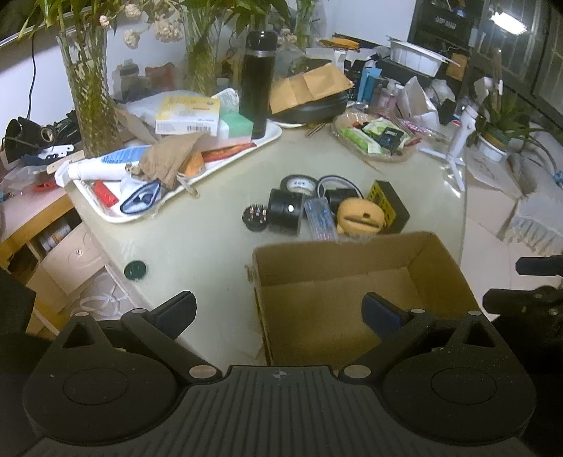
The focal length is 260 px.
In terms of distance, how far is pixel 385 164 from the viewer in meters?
0.559

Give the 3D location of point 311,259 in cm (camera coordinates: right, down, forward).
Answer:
(3.5, 2.8, 28.6)

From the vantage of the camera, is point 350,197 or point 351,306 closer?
point 351,306

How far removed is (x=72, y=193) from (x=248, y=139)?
371 millimetres

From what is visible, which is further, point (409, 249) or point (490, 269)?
point (490, 269)

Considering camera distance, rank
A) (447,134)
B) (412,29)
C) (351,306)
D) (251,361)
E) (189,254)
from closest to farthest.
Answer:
(251,361), (351,306), (189,254), (447,134), (412,29)

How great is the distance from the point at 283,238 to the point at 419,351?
0.985ft

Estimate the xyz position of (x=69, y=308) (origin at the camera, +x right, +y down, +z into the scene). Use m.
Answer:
(-0.693, 0.244, 0.631)

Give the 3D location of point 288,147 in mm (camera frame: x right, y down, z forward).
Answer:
(20, -192, 553)

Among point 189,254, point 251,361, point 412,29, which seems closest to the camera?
point 251,361

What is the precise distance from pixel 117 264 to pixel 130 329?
28.0cm

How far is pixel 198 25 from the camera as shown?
0.394m

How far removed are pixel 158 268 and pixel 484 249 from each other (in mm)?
1492

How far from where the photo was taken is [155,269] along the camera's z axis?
30.8 cm

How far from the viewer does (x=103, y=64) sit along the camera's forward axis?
1.010 feet

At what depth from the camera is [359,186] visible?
484mm

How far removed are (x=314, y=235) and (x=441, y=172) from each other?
47.3cm

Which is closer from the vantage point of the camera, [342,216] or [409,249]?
[409,249]

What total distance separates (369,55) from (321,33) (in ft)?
1.990

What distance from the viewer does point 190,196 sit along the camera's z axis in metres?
0.408

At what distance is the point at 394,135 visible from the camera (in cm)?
55.9

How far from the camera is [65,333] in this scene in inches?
2.49

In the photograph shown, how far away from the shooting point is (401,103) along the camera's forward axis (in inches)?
28.83
